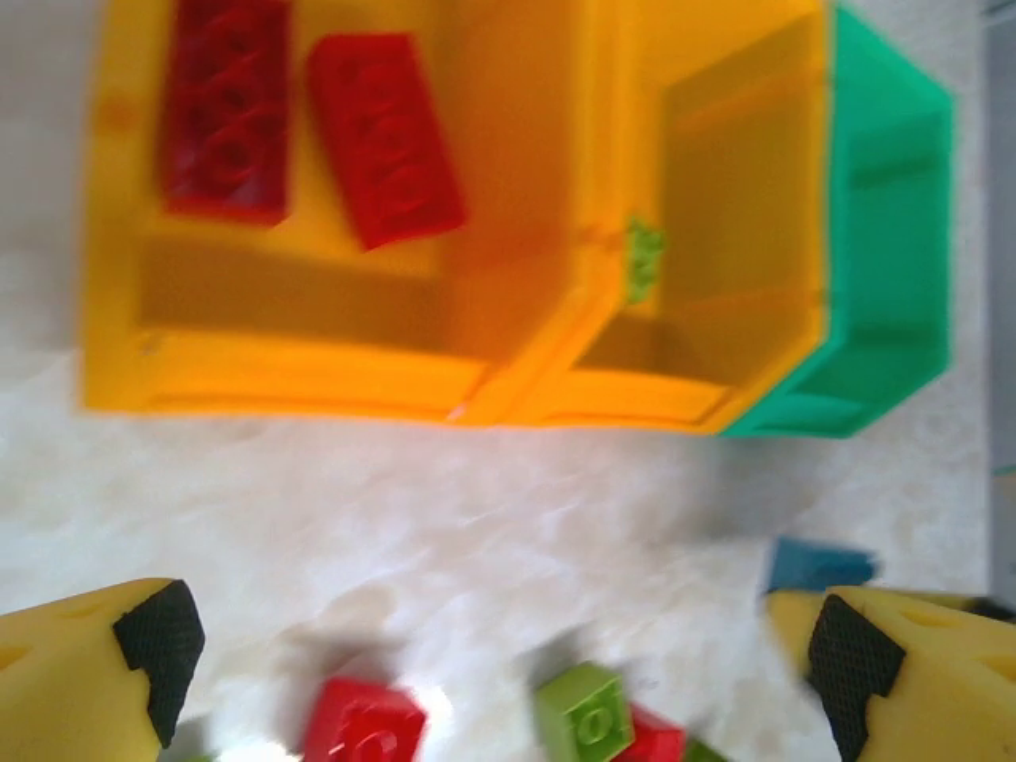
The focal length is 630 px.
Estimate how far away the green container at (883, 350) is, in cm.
30.4
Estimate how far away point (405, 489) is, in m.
0.23
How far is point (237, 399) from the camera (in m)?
0.17
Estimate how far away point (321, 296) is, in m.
0.21
